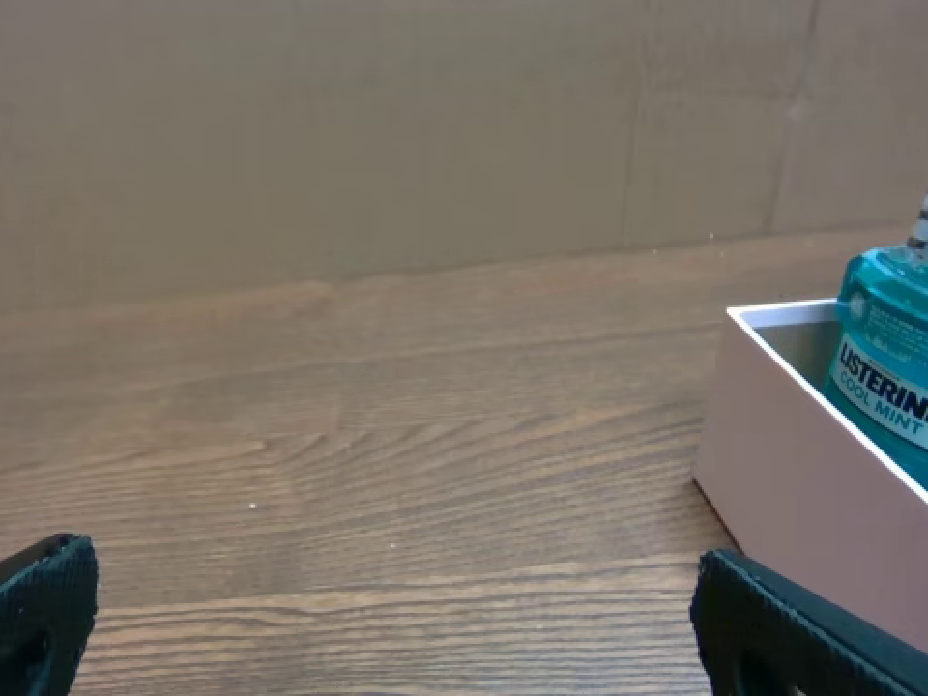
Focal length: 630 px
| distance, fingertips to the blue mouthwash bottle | 24.1 centimeters |
